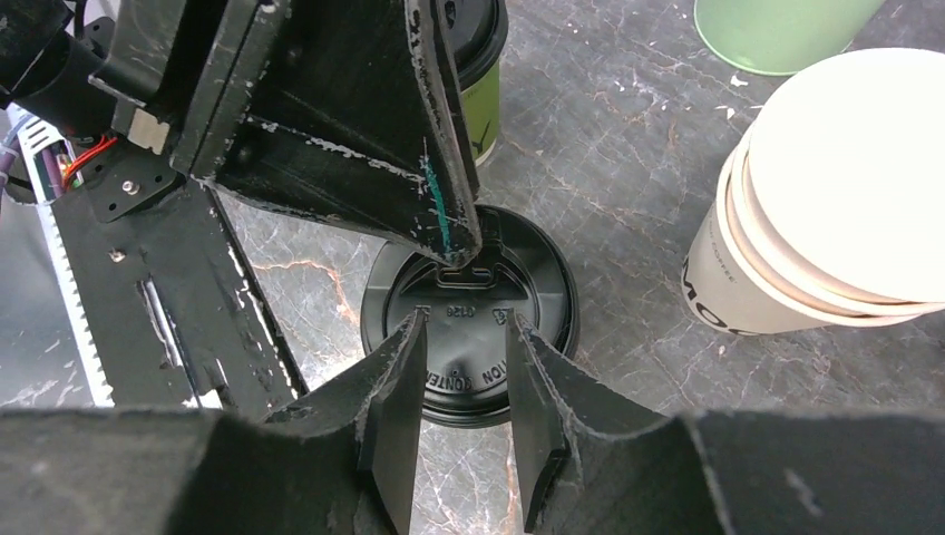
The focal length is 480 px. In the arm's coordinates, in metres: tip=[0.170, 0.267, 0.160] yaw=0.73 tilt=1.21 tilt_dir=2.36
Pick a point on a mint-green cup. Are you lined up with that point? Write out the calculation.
Mint-green cup: at (772, 36)
Where the gripper would land if lowered straight down: (479, 342)
Offset right in the image ≈ 0.174 m
Offset up in the image ≈ 0.199 m
Image right, in the arm's axes = (cos(yaw), sin(yaw)) = (cos(0.73), sin(0.73)) = (0.745, 0.667)
Image up, in the arm's axes = (-sin(yaw), cos(yaw)) = (-0.667, 0.745)
Move = offset right * image right + offset up * image up = 0.174 * (0.745, 0.667) + 0.199 * (-0.667, 0.745) = (-0.003, 0.264) m
Target = tip + move = (0.170, 0.267) + (-0.003, 0.264) = (0.167, 0.531) m
Distance to move = sqrt((-0.003)^2 + 0.264^2) = 0.264 m
Lined up (within 0.02 m)? 0.264 >= 0.02, so no
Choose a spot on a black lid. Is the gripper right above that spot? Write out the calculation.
Black lid: at (516, 278)
Where the gripper would land if lowered straight down: (479, 342)
Offset right in the image ≈ 0.015 m
Offset up in the image ≈ 0.024 m
Image right, in the arm's axes = (cos(yaw), sin(yaw)) = (cos(0.73), sin(0.73)) = (0.745, 0.667)
Image up, in the arm's axes = (-sin(yaw), cos(yaw)) = (-0.667, 0.745)
Move = offset right * image right + offset up * image up = 0.015 * (0.745, 0.667) + 0.024 * (-0.667, 0.745) = (-0.005, 0.028) m
Target = tip + move = (0.170, 0.267) + (-0.005, 0.028) = (0.165, 0.295) m
Distance to move = sqrt((-0.005)^2 + 0.028^2) = 0.028 m
Lined up (within 0.02 m)? 0.028 >= 0.02, so no
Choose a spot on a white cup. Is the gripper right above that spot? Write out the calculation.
White cup: at (733, 300)
Where the gripper would land if lowered straight down: (479, 342)
Offset right in the image ≈ 0.111 m
Offset up in the image ≈ 0.023 m
Image right, in the arm's axes = (cos(yaw), sin(yaw)) = (cos(0.73), sin(0.73)) = (0.745, 0.667)
Image up, in the arm's axes = (-sin(yaw), cos(yaw)) = (-0.667, 0.745)
Move = offset right * image right + offset up * image up = 0.111 * (0.745, 0.667) + 0.023 * (-0.667, 0.745) = (0.067, 0.091) m
Target = tip + move = (0.170, 0.267) + (0.067, 0.091) = (0.237, 0.358) m
Distance to move = sqrt(0.067^2 + 0.091^2) = 0.113 m
Lined up (within 0.02 m)? 0.113 >= 0.02, so no
